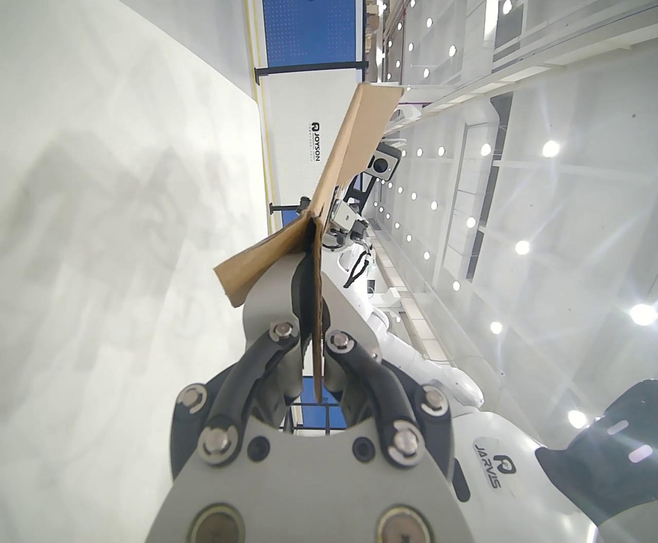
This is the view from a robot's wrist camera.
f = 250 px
i need the depth for pixel (71, 330)
(in centimetres)
Answer:
15.1 cm
Estimate the distance between the camera and pixel (464, 282). (in centimetres)
Answer:
479.0 cm
Does pixel (551, 94) or pixel (280, 447) sit farther from the camera?
Answer:
pixel (551, 94)
From the camera's point of view, is pixel (384, 402) or pixel (299, 56) farther away?
Answer:
pixel (299, 56)
Compute the depth of pixel (234, 101) in camera coordinates. (in centimetres)
Answer:
43.4 cm
Pixel (280, 447) and pixel (234, 101): distance, in centimetres?
Answer:
53.7 cm
